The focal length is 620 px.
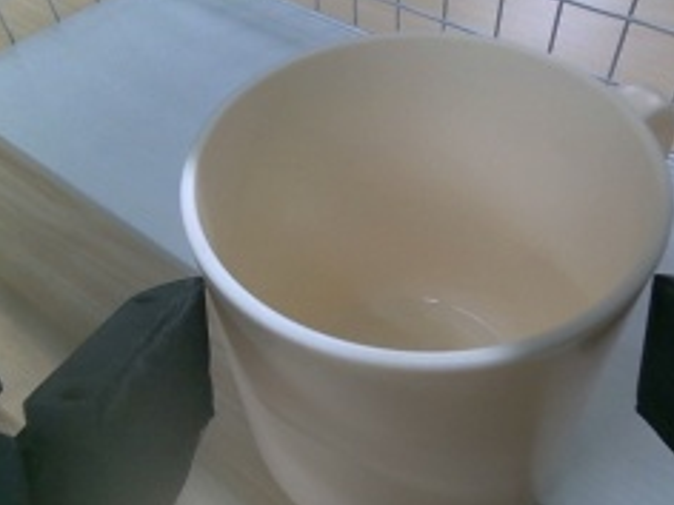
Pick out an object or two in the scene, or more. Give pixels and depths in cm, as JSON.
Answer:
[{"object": "cream mug", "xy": [429, 278], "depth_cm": 18.5}]

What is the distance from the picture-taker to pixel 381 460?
4.31 inches

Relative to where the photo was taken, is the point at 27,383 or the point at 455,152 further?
the point at 27,383

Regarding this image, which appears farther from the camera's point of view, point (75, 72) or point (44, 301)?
point (75, 72)

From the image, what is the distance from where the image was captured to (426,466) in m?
0.109

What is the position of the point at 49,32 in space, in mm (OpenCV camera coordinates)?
(-146, -112, 329)

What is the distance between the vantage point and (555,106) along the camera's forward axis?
0.376 ft

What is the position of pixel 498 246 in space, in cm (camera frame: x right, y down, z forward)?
(4.4, -0.1, 16.6)

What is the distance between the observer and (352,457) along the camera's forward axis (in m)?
0.112

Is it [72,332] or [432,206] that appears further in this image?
[72,332]

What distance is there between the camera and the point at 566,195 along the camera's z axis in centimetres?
12.7

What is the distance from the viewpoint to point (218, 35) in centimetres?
31.8

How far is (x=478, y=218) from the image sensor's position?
0.164 metres

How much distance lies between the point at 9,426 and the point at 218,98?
0.156 metres

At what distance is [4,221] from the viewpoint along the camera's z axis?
10.20 inches

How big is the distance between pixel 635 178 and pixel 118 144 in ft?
0.718

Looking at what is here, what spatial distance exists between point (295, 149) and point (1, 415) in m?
0.138

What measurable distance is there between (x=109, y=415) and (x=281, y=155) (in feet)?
0.249
